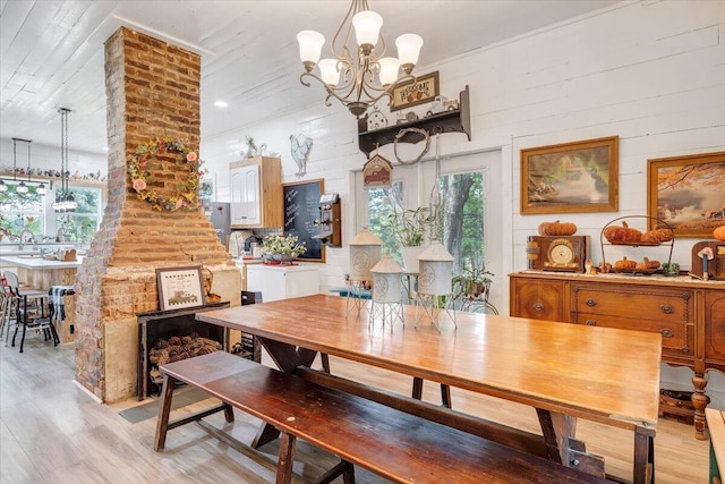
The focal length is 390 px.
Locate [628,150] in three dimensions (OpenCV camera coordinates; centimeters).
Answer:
(196, -68, 288)

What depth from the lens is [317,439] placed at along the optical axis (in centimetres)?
150

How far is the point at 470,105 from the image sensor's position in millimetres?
3621

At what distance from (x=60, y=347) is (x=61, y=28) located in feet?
10.7

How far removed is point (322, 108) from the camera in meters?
4.80

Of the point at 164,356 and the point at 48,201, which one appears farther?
the point at 48,201

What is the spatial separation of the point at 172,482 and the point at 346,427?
1043mm

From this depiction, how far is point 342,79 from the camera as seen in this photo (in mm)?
4129

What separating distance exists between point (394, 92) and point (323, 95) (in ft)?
3.25

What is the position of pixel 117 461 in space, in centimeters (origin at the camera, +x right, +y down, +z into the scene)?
(-133, 119, 212)

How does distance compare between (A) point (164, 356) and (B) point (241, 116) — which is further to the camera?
(B) point (241, 116)

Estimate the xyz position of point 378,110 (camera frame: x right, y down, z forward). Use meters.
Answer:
(0.18, -1.40, 4.17)

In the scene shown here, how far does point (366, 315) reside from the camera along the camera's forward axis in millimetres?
2084

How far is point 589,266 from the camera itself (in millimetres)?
2803

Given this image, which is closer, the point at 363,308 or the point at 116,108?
the point at 363,308

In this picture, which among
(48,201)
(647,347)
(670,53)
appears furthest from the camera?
(48,201)

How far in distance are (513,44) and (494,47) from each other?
0.17m

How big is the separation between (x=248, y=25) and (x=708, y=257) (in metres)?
3.60

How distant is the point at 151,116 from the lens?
10.7 ft

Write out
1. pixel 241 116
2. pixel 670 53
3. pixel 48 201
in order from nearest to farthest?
pixel 670 53, pixel 241 116, pixel 48 201

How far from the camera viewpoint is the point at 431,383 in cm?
314

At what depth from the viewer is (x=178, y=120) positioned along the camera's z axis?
11.3 feet

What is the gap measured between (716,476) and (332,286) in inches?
152
